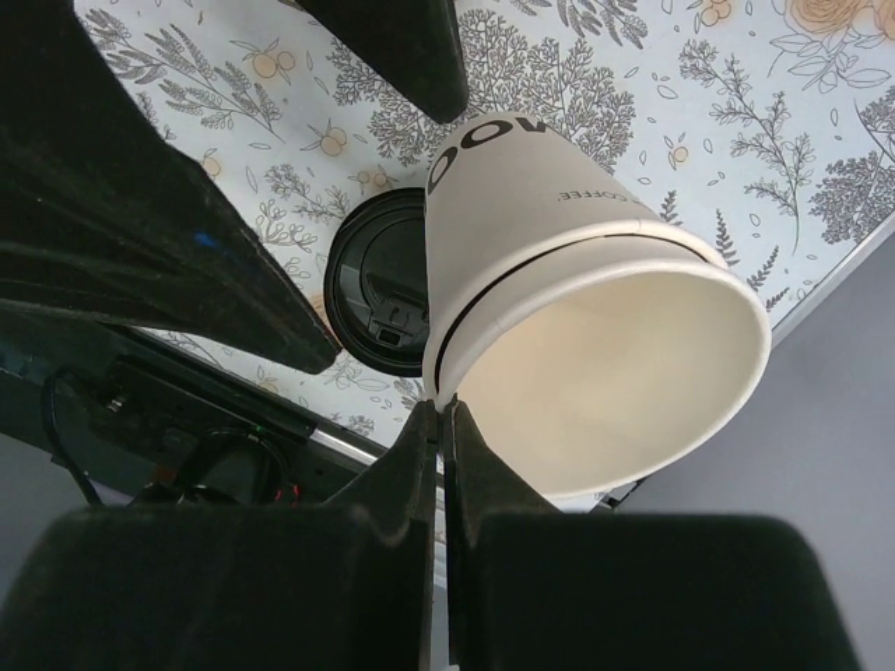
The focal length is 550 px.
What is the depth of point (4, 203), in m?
0.084
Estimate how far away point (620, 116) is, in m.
0.277
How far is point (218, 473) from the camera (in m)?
0.325
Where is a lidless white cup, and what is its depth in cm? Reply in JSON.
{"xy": [602, 341], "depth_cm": 19.2}
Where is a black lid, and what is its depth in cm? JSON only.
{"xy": [374, 283], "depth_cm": 28.8}
